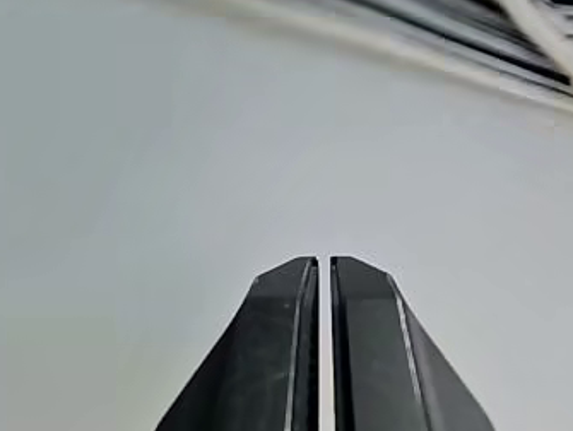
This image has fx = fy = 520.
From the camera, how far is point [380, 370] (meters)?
0.063 meters.
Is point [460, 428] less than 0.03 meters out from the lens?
No.
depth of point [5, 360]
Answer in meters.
0.103 meters.
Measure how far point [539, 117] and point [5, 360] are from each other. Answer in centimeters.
18.8 centimeters.
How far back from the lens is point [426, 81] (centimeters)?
16.1 centimeters.
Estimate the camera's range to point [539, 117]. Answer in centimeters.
19.4 centimeters.
